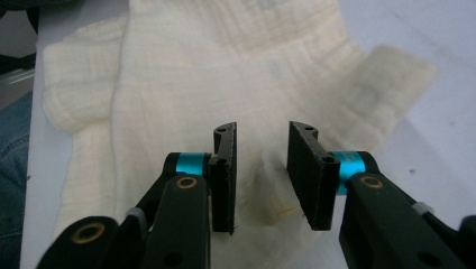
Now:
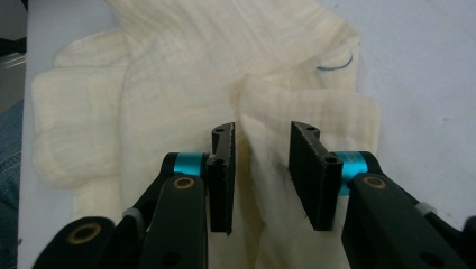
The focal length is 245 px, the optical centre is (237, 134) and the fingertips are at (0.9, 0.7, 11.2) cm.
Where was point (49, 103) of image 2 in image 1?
[57, 65]
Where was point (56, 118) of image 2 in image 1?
[62, 75]
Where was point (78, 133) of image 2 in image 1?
[79, 85]
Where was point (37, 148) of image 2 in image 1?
[46, 97]
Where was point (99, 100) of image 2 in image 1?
[97, 64]
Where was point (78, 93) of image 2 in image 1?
[80, 59]
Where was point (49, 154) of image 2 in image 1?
[56, 99]
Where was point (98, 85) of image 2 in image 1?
[96, 54]
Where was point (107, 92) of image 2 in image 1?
[104, 59]
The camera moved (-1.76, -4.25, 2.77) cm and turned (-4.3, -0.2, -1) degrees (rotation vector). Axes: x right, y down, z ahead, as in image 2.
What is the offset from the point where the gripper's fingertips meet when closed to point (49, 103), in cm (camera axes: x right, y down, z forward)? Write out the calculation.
In image 1: (57, 65)
Lens distortion: small
Without the rotation = (57, 65) rotated by (4.3, 0.2, 1) degrees = (55, 42)
Disparity in y = 42 - 103 = -61 px
Pixels from centre = 42 - 134 = -92 px
Depth = (focal length × move down - pixels from centre × move ahead) / disparity = (245 × (-4.25) - (-92) × 2.77) / (-61) = (-1041.25 - (-254.84)) / (-61) = -786.41 / (-61) = 12.9 cm
Right of the camera = (x - centre x) × depth / focal length = (49 - 237) × 12.9 / 245 = -9.9 cm
Down from the camera = (y - centre y) × depth / focal length = (103 - 134) × 12.9 / 245 = -1.6 cm
From the fingertips = (right, down, depth) - fingertips = (-9.9, -1.6, 12.9) - (0.9, 0.7, 11.2) = (-10.8, -2.3, 1.7) cm
Would the fingertips close on that exact spot? no
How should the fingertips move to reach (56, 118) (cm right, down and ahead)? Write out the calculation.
In image 1: (62, 75)
Lens distortion: small
Without the rotation = (62, 75) rotated by (4.3, 0.2, 1) degrees = (61, 52)
Disparity in y = 52 - 118 = -66 px
Pixels from centre = 52 - 134 = -82 px
Depth = (focal length × move down - pixels from centre × move ahead) / disparity = (245 × (-4.25) - (-82) × 2.77) / (-66) = (-1041.25 - (-227.14)) / (-66) = -814.11 / (-66) = 12.3 cm
Right of the camera = (x - centre x) × depth / focal length = (56 - 237) × 12.3 / 245 = -9.1 cm
Down from the camera = (y - centre y) × depth / focal length = (118 - 134) × 12.3 / 245 = -0.8 cm
From the fingertips = (right, down, depth) - fingertips = (-9.1, -0.8, 12.3) - (0.9, 0.7, 11.2) = (-10.0, -1.5, 1.1) cm
Would the fingertips close on that exact spot? no
